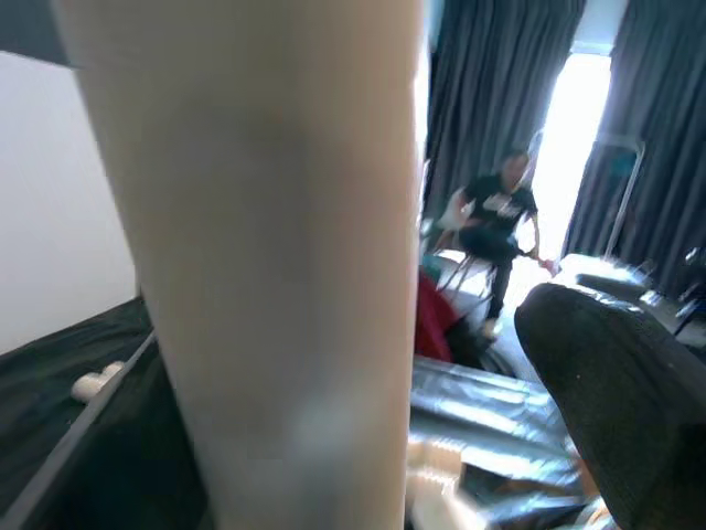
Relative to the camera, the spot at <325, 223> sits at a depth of 59 mm.
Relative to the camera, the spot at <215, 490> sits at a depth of 68 mm.
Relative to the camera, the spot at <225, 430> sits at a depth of 64 mm.
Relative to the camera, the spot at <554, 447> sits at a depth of 540 mm.
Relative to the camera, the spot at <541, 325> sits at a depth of 93 mm.
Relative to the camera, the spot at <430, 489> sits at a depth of 389 mm.
